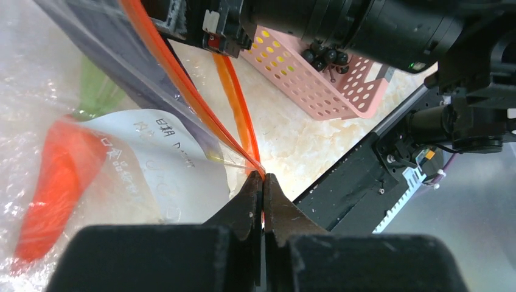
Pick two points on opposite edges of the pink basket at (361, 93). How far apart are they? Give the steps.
Physical size: about 16.1 cm
Edges: (248, 61), (379, 100)
Apparent size = sqrt((379 - 248)^2 + (100 - 61)^2) = 137 px
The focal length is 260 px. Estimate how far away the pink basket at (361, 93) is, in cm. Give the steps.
Distance = focal length * physical size / apparent size = 260 * 16.1 / 137 = 30.6 cm
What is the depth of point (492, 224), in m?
0.53
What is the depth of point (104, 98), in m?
0.27
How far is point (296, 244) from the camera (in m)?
0.03
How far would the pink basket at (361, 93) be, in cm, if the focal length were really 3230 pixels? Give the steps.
Distance = focal length * physical size / apparent size = 3230 * 16.1 / 137 = 379.6 cm
